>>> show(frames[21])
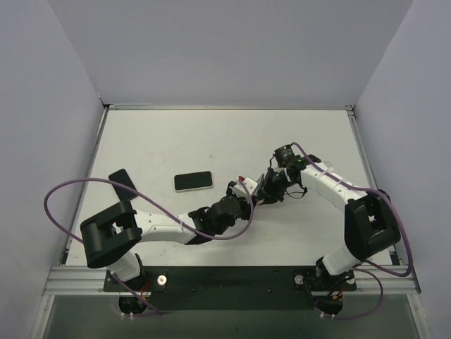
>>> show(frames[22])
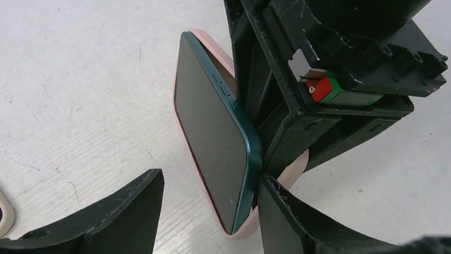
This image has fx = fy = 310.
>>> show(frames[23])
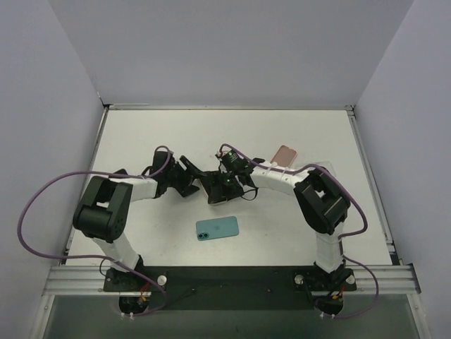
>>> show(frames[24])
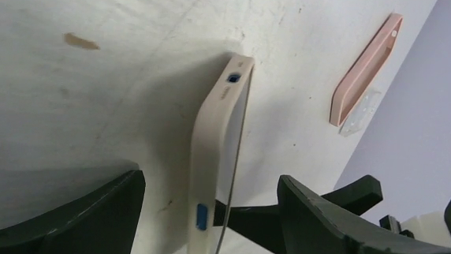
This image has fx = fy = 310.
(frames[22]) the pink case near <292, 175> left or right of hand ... Right
